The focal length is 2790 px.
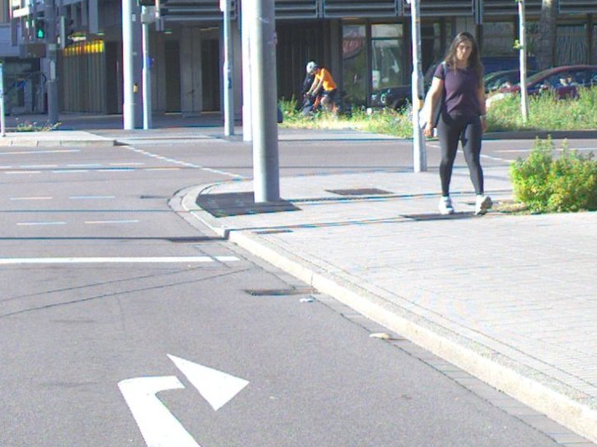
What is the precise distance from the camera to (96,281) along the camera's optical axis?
20361 mm

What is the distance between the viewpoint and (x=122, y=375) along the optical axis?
47.0 ft

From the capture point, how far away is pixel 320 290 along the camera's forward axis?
19755 millimetres

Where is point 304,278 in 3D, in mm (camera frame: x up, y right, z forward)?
(-406, 46, 20995)

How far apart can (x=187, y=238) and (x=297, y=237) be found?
6.02ft

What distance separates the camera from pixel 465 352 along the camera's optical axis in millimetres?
15031

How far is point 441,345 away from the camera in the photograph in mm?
15741

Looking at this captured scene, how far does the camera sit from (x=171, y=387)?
1385 cm

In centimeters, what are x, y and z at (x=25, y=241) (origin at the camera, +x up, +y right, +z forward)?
(-16, -247, 2539)

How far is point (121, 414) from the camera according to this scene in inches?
502

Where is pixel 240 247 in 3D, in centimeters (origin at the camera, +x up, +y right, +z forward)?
(-21, -50, 2431)

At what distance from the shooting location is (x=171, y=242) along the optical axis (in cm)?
2533

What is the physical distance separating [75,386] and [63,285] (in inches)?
254

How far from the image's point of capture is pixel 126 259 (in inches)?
902
